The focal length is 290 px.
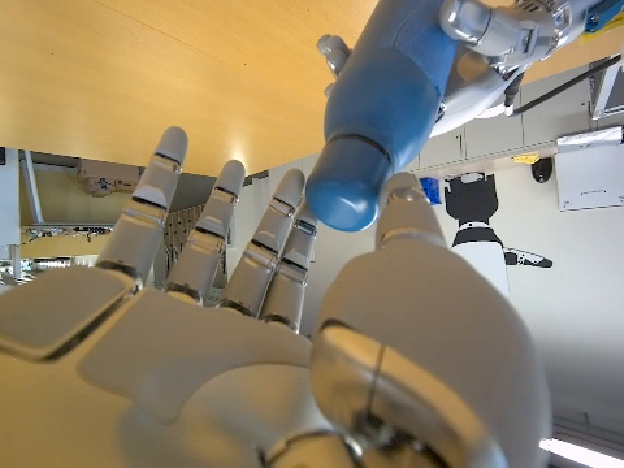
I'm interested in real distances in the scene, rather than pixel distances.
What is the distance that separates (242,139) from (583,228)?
3.31 metres

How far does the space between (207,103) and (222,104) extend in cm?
4.6

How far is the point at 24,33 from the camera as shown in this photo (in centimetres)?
49.1

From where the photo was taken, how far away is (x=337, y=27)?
594mm

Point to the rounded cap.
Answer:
(347, 195)

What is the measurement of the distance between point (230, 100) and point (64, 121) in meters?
0.56

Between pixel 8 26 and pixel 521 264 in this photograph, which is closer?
pixel 8 26

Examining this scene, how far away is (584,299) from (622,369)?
62.3cm

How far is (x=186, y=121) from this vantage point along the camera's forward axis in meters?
0.95

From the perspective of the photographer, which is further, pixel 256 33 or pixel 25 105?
pixel 25 105

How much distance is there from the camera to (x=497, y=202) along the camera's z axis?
3.33 metres

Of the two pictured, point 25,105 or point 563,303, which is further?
point 563,303

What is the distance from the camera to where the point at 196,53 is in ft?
2.01

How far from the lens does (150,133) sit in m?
1.00

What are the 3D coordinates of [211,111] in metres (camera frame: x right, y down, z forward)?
(-0.321, -0.358, 0.885)

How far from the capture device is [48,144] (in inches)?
39.34

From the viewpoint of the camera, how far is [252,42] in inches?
23.65

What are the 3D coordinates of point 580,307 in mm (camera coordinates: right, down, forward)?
(2531, 653, 3071)
